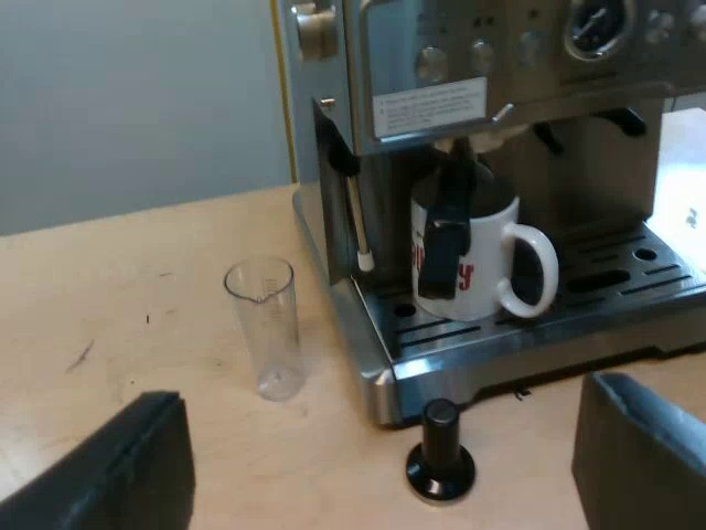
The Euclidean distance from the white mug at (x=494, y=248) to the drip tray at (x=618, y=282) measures 138 mm.
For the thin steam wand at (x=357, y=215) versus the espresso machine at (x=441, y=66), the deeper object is the thin steam wand.
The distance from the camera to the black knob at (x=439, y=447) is 441 mm.
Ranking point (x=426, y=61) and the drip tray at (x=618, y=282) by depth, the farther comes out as the drip tray at (x=618, y=282).
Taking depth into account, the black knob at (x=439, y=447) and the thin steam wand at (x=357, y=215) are 186 mm apart.
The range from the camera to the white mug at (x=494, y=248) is 483 mm.
